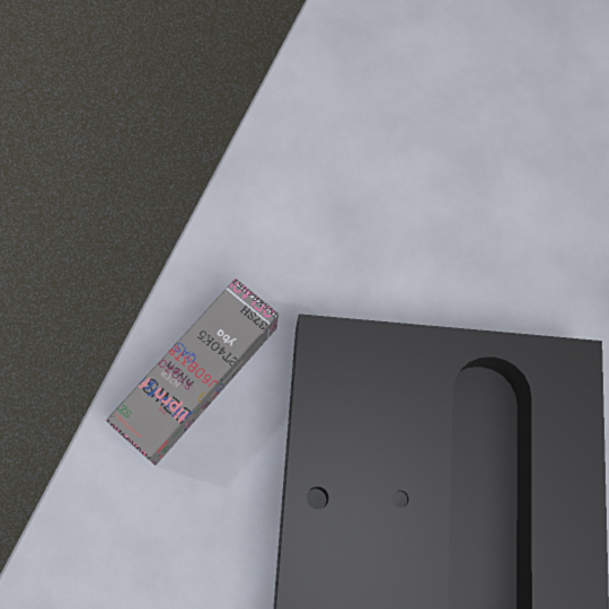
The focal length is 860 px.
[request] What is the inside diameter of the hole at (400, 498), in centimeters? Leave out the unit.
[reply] 1.0
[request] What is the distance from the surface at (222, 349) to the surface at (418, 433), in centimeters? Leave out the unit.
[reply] 12.5
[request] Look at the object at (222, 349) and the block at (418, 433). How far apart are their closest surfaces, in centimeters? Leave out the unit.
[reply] 1.2
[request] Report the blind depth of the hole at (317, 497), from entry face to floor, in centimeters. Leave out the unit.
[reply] 1.8
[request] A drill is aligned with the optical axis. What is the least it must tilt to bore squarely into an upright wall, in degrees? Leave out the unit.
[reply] 73
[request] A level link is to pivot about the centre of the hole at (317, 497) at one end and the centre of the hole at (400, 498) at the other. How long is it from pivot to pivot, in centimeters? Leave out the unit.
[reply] 4.7
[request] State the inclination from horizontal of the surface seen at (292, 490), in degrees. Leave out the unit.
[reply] 0
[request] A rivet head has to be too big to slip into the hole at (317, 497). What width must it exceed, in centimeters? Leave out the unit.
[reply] 1.3
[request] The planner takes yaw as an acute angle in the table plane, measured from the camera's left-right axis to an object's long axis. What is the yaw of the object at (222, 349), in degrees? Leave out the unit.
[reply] 50
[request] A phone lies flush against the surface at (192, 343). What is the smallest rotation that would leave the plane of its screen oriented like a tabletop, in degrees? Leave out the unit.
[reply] 0
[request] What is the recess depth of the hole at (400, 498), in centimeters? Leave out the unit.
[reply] 0.5
